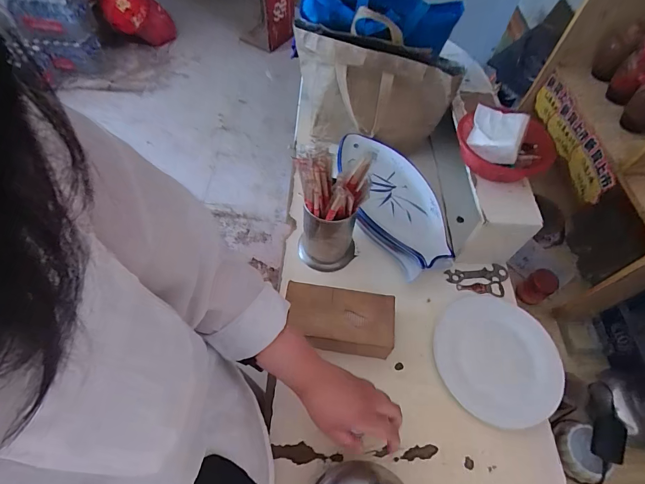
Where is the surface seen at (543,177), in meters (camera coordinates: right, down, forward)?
(0.780, -0.229, 1.225)

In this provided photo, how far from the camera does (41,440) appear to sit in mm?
158

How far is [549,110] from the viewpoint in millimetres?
972

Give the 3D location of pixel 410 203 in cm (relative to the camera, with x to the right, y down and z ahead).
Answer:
(18.9, -8.4, 74.8)

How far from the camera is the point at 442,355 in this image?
65.9 centimetres

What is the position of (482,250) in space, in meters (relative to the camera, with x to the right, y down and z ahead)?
(0.320, 0.017, 0.695)

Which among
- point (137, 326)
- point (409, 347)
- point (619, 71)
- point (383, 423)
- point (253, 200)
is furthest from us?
point (253, 200)

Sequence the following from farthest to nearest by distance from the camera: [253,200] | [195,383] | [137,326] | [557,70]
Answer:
[253,200]
[557,70]
[195,383]
[137,326]

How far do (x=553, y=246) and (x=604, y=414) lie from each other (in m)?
0.49

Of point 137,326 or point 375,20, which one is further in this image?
point 375,20

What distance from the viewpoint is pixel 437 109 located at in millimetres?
782

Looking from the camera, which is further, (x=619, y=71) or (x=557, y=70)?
(x=557, y=70)

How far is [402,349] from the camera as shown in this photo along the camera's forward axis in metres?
0.63

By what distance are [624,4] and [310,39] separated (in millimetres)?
788

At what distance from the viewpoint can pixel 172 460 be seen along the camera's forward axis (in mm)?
222

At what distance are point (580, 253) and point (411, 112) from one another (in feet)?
2.26

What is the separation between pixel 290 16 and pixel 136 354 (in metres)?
2.42

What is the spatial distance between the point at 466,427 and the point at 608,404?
16.98 inches

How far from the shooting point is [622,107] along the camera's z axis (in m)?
0.85

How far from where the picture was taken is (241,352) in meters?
0.43

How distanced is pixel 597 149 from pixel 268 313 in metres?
0.86

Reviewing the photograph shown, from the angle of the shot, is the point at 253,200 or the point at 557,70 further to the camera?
the point at 253,200

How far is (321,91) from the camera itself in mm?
806
